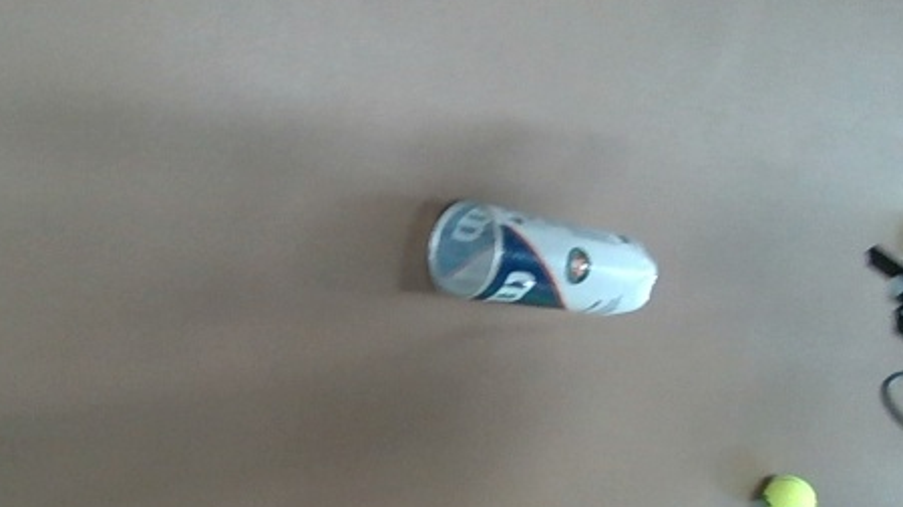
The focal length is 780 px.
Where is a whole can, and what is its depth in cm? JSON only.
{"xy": [542, 258], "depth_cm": 59.7}
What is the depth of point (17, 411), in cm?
48.0
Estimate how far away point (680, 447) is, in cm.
93.7
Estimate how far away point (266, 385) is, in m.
0.577
